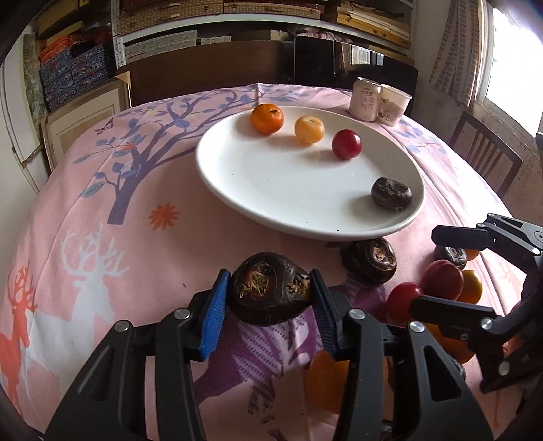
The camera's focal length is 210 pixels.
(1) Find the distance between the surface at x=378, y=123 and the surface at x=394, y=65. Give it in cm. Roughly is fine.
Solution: ~120cm
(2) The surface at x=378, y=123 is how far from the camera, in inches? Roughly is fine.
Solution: ~15in
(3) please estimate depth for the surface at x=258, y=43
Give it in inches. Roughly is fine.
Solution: ~31in
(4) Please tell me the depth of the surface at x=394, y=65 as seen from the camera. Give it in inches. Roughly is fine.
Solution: ~36in
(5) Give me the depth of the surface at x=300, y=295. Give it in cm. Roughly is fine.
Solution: ~10cm
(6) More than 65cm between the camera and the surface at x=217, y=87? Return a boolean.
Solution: true
